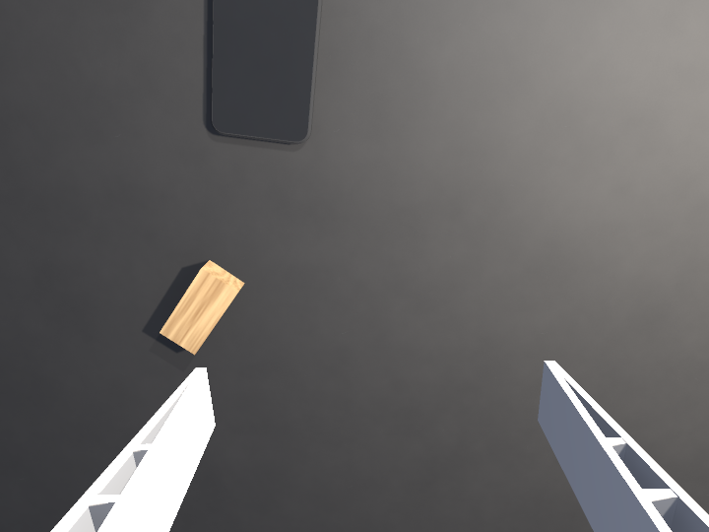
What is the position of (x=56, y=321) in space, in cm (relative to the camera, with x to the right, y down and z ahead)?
(-25.7, 4.8, 42.1)

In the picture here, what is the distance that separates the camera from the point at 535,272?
1.250 feet

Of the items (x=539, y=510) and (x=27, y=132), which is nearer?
(x=27, y=132)

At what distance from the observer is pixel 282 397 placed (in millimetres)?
434

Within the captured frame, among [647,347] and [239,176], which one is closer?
[239,176]

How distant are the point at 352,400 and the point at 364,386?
0.73 inches

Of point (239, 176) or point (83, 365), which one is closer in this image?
point (239, 176)

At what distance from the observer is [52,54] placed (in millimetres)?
347

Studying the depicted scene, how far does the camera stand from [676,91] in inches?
13.06

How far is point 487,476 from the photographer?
1.478 ft

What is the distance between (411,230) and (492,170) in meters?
0.073

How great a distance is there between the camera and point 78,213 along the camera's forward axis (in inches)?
15.21

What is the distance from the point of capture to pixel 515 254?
37.7 centimetres

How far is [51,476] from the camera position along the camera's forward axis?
1.578 feet

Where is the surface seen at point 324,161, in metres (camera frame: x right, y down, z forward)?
(-0.022, -0.078, 0.361)

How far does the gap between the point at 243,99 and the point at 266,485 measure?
351 millimetres

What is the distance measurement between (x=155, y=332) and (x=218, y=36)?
0.243 metres
